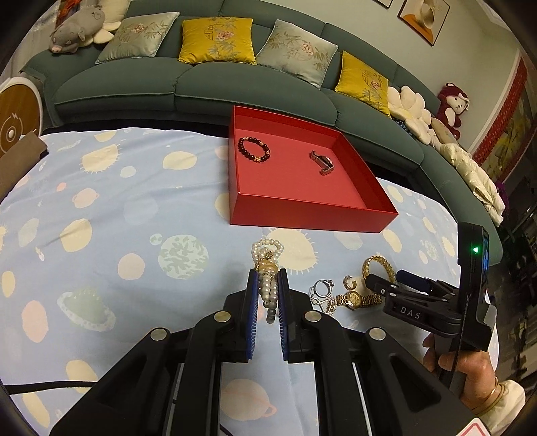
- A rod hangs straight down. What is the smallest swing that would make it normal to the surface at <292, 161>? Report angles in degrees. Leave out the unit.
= 0
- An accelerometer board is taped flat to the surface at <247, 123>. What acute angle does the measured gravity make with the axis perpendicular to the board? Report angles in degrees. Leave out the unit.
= 86
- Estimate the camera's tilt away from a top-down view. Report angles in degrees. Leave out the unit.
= 43
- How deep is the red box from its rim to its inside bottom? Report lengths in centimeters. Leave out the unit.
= 4.7
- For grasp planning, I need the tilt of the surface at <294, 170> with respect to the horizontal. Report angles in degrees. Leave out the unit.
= 0
